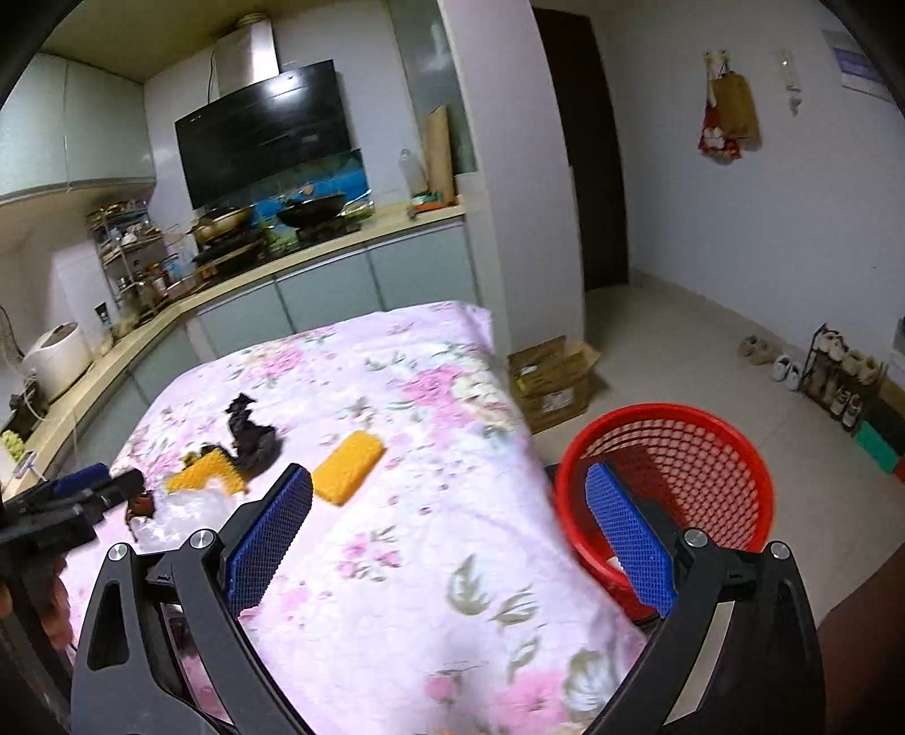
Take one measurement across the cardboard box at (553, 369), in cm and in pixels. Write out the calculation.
True size ≈ 30.4 cm
Edge pixels: (543, 343), (573, 417)
Apparent size = √((573 − 543)² + (417 − 343)²) = 80 px
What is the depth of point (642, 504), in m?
0.081
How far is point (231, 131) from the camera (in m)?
1.105
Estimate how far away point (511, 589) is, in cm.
18.7
